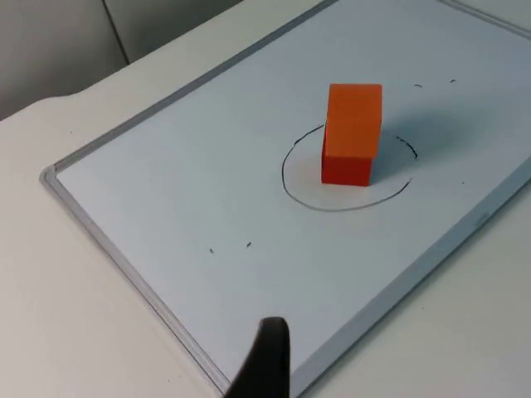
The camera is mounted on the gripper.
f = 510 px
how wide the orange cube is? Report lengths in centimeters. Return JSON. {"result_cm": 5.1}
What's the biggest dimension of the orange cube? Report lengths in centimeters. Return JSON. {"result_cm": 10.6}
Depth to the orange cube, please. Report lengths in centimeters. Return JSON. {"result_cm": 47.3}
